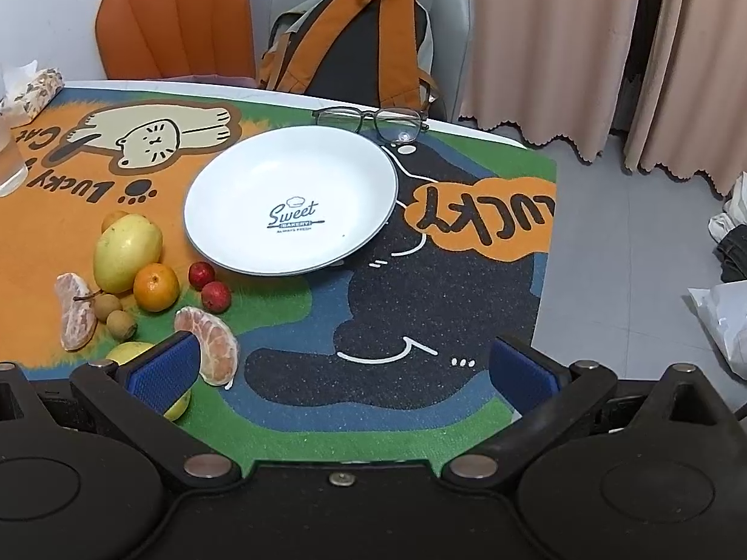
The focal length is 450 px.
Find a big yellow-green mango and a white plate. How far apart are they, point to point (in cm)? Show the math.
Big yellow-green mango: at (127, 252), depth ~ 37.5 cm
White plate: at (359, 166), depth ~ 45.9 cm
Gap in the image plane ~ 22.7 cm
Depth gap = 45.9 - 37.5 = 8.4 cm
Straight-line distance = sqrt(gap in the image plane**2 + depth gap**2) = sqrt(22.7**2 + 8.4**2) = 24.2 cm
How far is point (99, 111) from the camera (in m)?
0.69
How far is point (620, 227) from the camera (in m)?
1.35
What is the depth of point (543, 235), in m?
0.40
